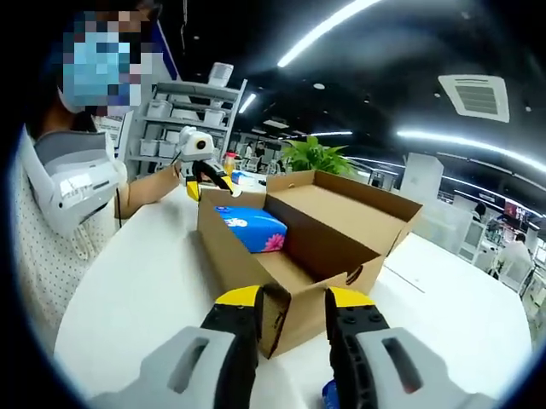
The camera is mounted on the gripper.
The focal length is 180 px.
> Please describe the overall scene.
An open brown cardboard box holding a blue package with a pink flower design stands on a white table. A person wearing a face mask is at the left with a hand-held device, and gripper jaws with yellow tips are in the foreground. Behind them is a large indoor space with a green plant, shelving and bright strip lights on a dark ceiling.
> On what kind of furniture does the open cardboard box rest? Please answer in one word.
Table
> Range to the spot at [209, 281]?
8.4 inches
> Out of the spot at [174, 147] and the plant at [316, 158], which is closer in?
the plant at [316, 158]
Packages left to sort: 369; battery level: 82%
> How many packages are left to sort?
369 packages
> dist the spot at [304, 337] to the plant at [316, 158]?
30.1 inches
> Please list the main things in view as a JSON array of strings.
["cardboard box", "blue package", "table", "gripper", "plant", "shelving unit", "person", "ceiling lights"]
